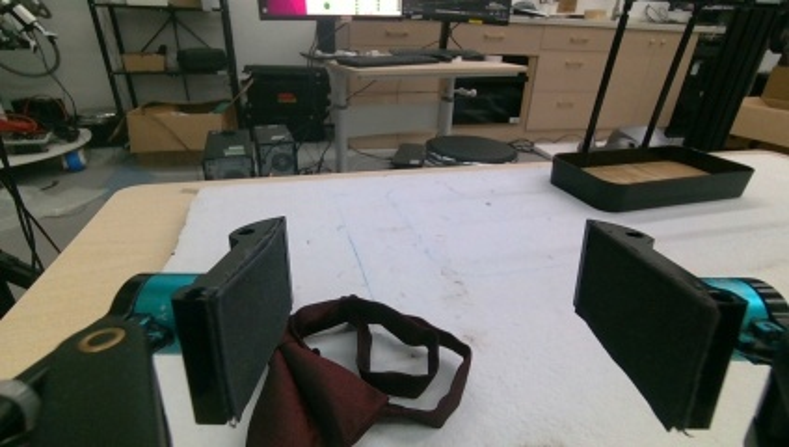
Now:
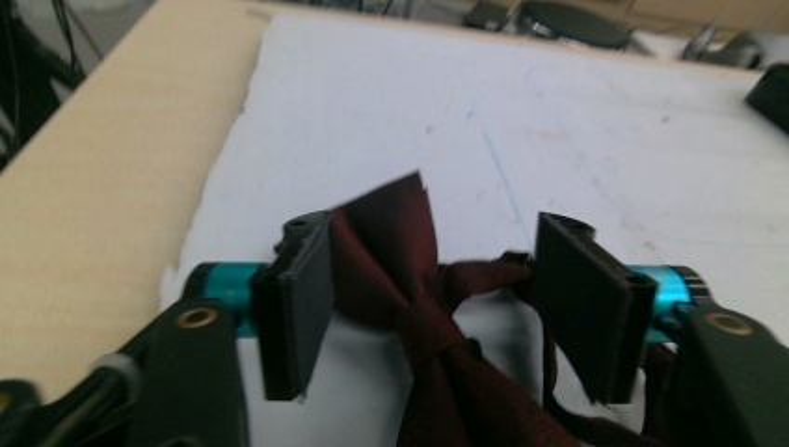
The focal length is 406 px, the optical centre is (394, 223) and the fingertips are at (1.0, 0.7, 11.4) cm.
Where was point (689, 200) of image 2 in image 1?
[494, 250]
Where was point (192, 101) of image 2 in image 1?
[137, 257]
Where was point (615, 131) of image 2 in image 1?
[448, 218]
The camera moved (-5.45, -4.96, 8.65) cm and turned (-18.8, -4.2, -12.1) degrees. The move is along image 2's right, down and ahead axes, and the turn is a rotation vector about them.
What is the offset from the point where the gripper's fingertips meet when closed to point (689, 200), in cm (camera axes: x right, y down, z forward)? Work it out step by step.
Same point in image 1: (494, 250)
Lens distortion: small
Corrected for the turn = (494, 250) rotated by (18.8, 4.2, 12.1) degrees = (535, 139)
Shift in x = 535 - 689 = -154 px
Pixels from centre = 535 - 394 = 141 px
Depth = (focal length · move right - pixels from centre · move ahead) / shift = (406 · (-5.45) - 141 · 8.65) / (-154) = (-2212.7 - 1219.65) / (-154) = -3432.35 / (-154) = 22.3 cm
Right of the camera ≈ 16.4 cm
Down from the camera ≈ -1.3 cm
From the fingertips = (right, down, depth) - fingertips = (16.4, -1.3, 22.3) - (1.0, 0.7, 11.4) = (15.4, -2.0, 10.9) cm
Between the fingers? no
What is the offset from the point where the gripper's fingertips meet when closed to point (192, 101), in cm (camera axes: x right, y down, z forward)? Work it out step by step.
Same point in image 1: (137, 257)
Lens distortion: small
Corrected for the turn = (137, 257) rotated by (18.8, 4.2, 12.1) degrees = (179, 71)
Shift in y = 71 - 101 = -30 px
Pixels from centre = 71 - 223 = -152 px
Depth = (focal length · move down - pixels from centre · move ahead) / shift = (406 · (-4.96) - (-152) · 8.65) / (-30) = (-2013.76 - (-1314.8)) / (-30) = -698.96 / (-30) = 23.3 cm
Right of the camera = (x - centre x) · depth / focal length = (192 - 394) · 23.3 / 406 = -11.6 cm
Down from the camera = (y - centre y) · depth / focal length = (101 - 223) · 23.3 / 406 = -7.0 cm
From the fingertips = (right, down, depth) - fingertips = (-11.6, -7.0, 23.3) - (1.0, 0.7, 11.4) = (-12.6, -7.7, 11.9) cm
Between the fingers? no
